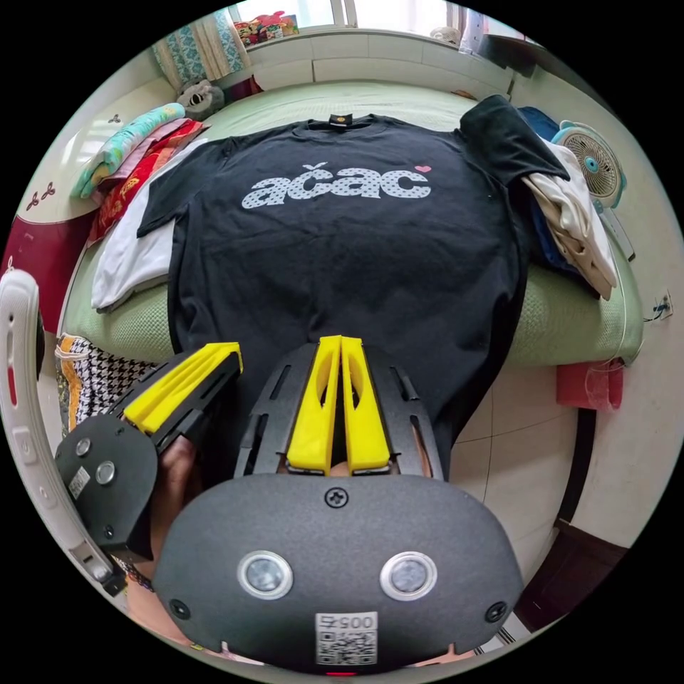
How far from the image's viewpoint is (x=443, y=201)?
9.53 inches

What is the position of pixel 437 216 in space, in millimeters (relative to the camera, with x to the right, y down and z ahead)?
(137, -191, 236)

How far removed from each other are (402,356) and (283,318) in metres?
0.14

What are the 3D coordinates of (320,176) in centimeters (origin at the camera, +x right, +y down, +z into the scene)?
(-3.9, -29.9, 27.3)

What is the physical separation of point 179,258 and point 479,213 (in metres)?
0.50

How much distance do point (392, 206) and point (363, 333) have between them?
20.1cm

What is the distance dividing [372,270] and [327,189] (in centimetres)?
18.3

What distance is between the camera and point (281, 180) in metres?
0.28

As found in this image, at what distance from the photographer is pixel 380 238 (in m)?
0.23

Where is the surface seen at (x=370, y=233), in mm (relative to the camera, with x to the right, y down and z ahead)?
(36, -150, 237)

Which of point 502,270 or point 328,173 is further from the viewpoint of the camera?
point 328,173

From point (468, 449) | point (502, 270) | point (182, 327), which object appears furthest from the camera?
point (468, 449)

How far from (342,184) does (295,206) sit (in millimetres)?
89

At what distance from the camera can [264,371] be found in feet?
0.70

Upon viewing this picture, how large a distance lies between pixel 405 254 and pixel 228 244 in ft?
0.87

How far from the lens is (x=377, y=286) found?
0.22 metres

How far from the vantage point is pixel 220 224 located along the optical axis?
10.61 inches

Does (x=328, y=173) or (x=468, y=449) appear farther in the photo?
(x=468, y=449)

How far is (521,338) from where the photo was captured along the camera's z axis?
214mm

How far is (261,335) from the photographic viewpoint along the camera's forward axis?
22.8cm

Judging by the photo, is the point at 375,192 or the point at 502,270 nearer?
the point at 502,270

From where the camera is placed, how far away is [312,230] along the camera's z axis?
248 millimetres

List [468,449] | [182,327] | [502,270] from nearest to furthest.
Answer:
[502,270] → [182,327] → [468,449]
